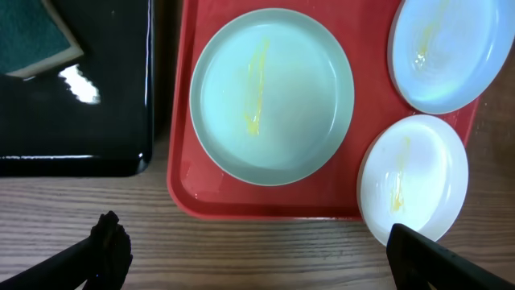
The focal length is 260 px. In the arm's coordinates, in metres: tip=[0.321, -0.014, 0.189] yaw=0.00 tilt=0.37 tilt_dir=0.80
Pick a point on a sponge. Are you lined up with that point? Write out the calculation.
Sponge: at (40, 47)
Going straight down, the gripper lands at: (210, 144)
Offset right in the picture ~ -0.131 m
Offset up in the picture ~ 0.086 m
Picture right, in the arm's axes = (cos(yaw), sin(yaw)) = (cos(0.00), sin(0.00)) = (1.000, 0.000)
Picture up, in the arm's axes = (-sin(yaw), cos(yaw)) = (0.000, 1.000)
Move = offset right * picture right + offset up * picture up = -0.131 * (1.000, 0.000) + 0.086 * (0.000, 1.000) = (-0.131, 0.086) m
Goal = tip + move = (0.321, -0.014) + (-0.131, 0.086) = (0.190, 0.072) m
Length of the move = sqrt((-0.131)**2 + 0.086**2) = 0.157 m
Lined up (within 0.02 m)? 0.157 >= 0.02, so no
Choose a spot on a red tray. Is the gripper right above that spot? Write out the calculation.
Red tray: at (212, 196)
Going straight down, the gripper lands at: (210, 144)
Offset right in the picture ~ 0.002 m
Offset up in the picture ~ -0.063 m
Picture right, in the arm's axes = (cos(yaw), sin(yaw)) = (cos(0.00), sin(0.00)) = (1.000, 0.000)
Picture up, in the arm's axes = (-sin(yaw), cos(yaw)) = (0.000, 1.000)
Move = offset right * picture right + offset up * picture up = 0.002 * (1.000, 0.000) + (-0.063) * (0.000, 1.000) = (0.002, -0.063) m
Goal = tip + move = (0.321, -0.014) + (0.002, -0.063) = (0.323, -0.077) m
Length of the move = sqrt(0.002**2 + (-0.063)**2) = 0.063 m
Lined up (within 0.02 m)? 0.063 >= 0.02, so no
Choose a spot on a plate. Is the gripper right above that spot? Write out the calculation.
Plate: at (272, 87)
Going straight down, the gripper lands at: (210, 144)
Offset right in the picture ~ 0.071 m
Offset up in the picture ~ 0.060 m
Picture right, in the arm's axes = (cos(yaw), sin(yaw)) = (cos(0.00), sin(0.00)) = (1.000, 0.000)
Picture up, in the arm's axes = (-sin(yaw), cos(yaw)) = (0.000, 1.000)
Move = offset right * picture right + offset up * picture up = 0.071 * (1.000, 0.000) + 0.060 * (0.000, 1.000) = (0.071, 0.060) m
Goal = tip + move = (0.321, -0.014) + (0.071, 0.060) = (0.392, 0.046) m
Length of the move = sqrt(0.071**2 + 0.060**2) = 0.093 m
Lined up (within 0.02 m)? 0.093 >= 0.02, so no
